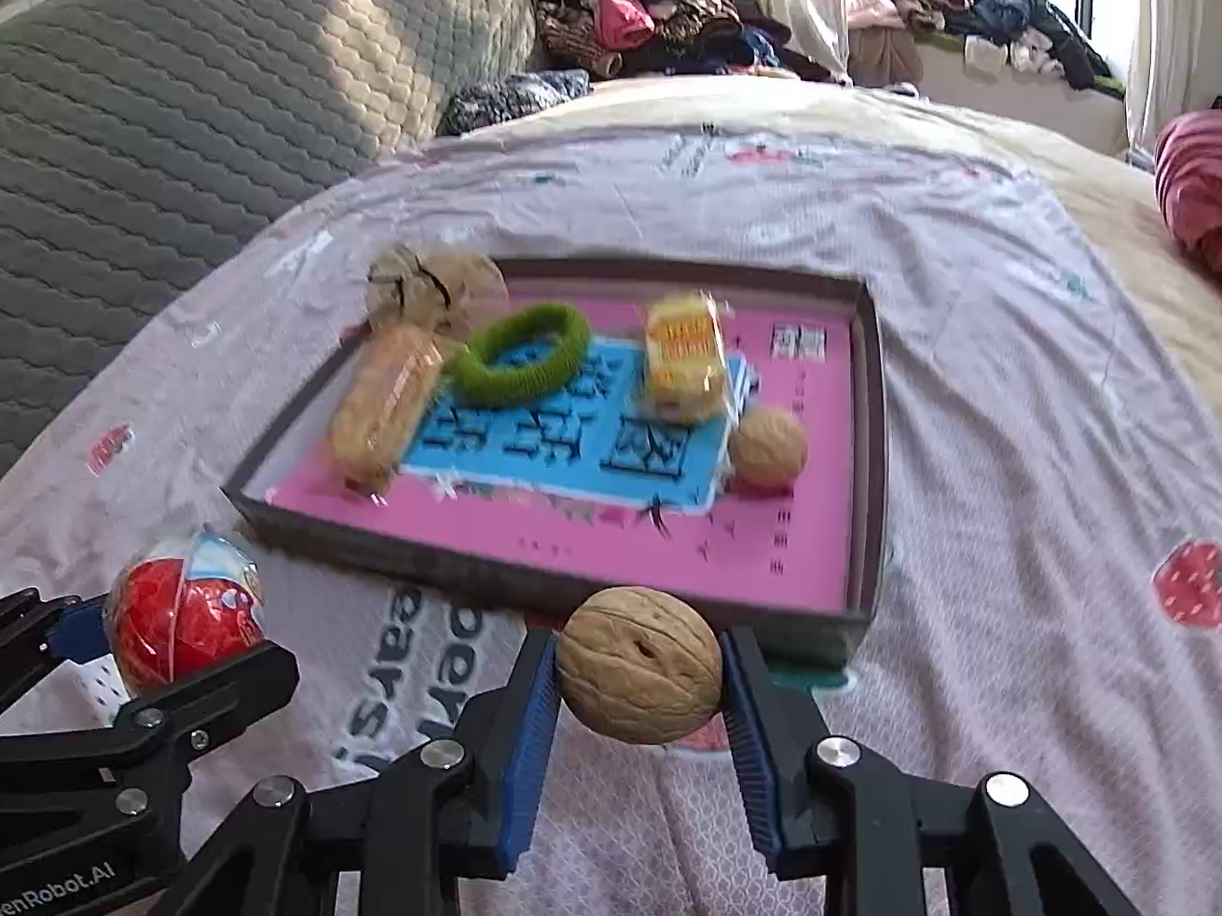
will need to grip the walnut, how wide is it
Use a full sentence.
Answer: The walnut is approximately 3.2 centimeters in width.
Depth-wise, the box or the walnut: which comes first? Use a full sentence.
Answer: From the camera's viewpoint, the closer of the box and the walnut is the walnut.
